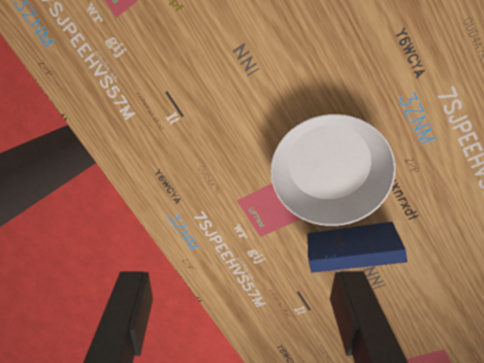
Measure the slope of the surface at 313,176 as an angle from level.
0 degrees
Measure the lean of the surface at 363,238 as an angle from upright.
0 degrees
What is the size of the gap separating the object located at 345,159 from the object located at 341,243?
23 millimetres
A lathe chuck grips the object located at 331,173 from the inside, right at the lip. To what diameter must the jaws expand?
106 millimetres
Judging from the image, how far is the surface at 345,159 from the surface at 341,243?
83 millimetres
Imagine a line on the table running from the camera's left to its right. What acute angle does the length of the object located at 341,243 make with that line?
15 degrees
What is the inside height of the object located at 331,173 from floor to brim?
25 millimetres
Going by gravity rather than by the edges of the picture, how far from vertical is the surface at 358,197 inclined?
41 degrees
